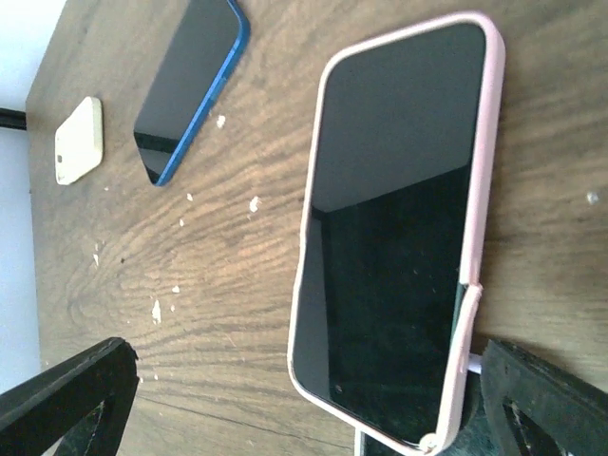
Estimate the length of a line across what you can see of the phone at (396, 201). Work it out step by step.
True size ≈ 15.4 cm
Endpoints: (370, 435), (417, 24)
Size in the image = √((417 - 370)² + (435 - 24)²) = 414 px
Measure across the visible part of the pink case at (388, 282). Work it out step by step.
True size ≈ 15.5 cm
Endpoints: (371, 436), (417, 24)
Size in the image = √((417 - 371)² + (436 - 24)²) = 415 px
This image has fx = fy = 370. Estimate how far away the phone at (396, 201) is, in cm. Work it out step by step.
Depth = focal length · true size / size in the image = 370 · 15.4 / 414 = 13.8 cm
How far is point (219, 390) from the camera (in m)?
0.250
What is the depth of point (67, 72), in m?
0.509
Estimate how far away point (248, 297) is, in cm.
22.7
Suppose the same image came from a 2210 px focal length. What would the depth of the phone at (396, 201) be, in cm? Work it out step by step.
Depth = focal length · true size / size in the image = 2210 · 15.4 / 414 = 82.2 cm
